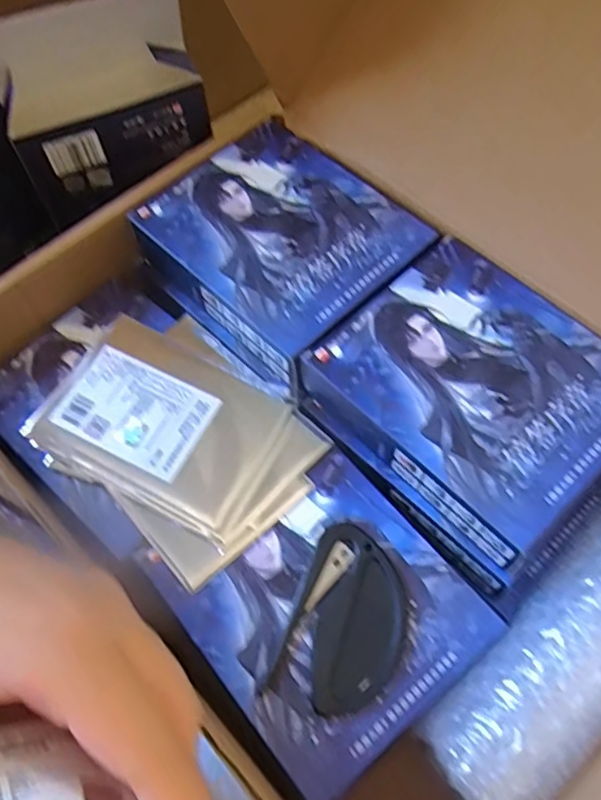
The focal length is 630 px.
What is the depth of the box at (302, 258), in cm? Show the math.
Edge pixels: (200, 164), (358, 307)
Actual size across the view ≈ 10.9 cm
Size in pixels = √((358 - 200)² + (307 - 164)²) = 213 px
Distance = focal length × actual size / size in pixels = 630 × 10.9 / 213 = 32.2 cm
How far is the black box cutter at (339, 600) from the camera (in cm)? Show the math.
Edge pixels: (383, 541), (315, 712)
Actual size across the view ≈ 7.3 cm
Size in pixels = √((383 - 315)² + (712 - 541)²) = 184 px
Distance = focal length × actual size / size in pixels = 630 × 7.3 / 184 = 25.0 cm
